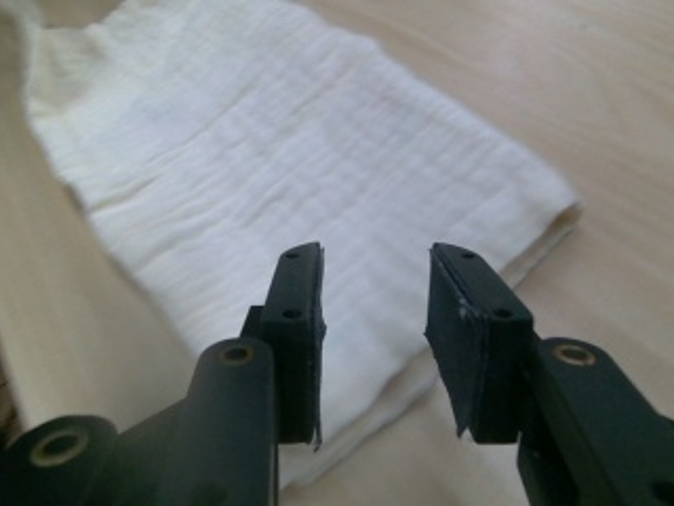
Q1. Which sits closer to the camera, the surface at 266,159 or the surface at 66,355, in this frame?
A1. The surface at 66,355

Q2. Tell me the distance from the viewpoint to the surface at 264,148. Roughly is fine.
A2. 20cm

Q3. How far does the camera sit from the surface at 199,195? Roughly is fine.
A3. 20cm

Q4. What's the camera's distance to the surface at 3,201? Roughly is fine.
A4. 22cm

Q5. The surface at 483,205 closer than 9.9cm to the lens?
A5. No

